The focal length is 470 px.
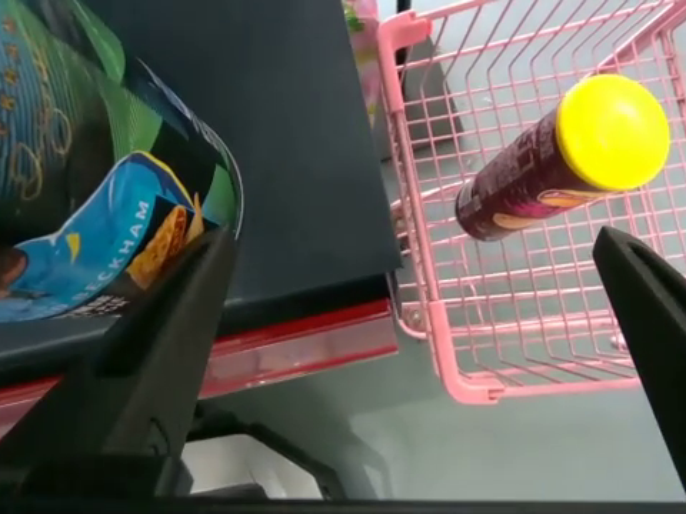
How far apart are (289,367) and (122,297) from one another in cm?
7.0

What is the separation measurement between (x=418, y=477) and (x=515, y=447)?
216 mm

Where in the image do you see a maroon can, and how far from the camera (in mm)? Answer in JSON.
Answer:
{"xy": [566, 163], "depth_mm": 256}

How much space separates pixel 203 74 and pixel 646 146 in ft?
0.77

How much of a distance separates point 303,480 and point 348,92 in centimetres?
81.0

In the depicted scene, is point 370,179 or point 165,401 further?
point 370,179

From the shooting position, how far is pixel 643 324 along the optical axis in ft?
0.31

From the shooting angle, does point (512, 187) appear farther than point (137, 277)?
Yes

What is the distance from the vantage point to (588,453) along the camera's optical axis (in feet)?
3.13

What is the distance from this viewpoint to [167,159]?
0.327ft

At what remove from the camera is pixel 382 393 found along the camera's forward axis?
1.00 meters

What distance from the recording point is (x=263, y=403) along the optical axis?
1.01 m

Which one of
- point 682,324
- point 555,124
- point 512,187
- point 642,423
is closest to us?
point 682,324

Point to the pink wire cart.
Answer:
(566, 314)

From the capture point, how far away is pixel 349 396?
1.00 metres

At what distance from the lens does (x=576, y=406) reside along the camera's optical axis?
3.164 feet

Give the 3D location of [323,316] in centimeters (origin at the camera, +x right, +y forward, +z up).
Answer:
(-0.5, 13.5, -1.7)

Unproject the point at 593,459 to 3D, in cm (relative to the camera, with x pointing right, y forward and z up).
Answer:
(53.2, 95.3, -43.0)

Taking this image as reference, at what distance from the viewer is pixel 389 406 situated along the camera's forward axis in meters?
0.99
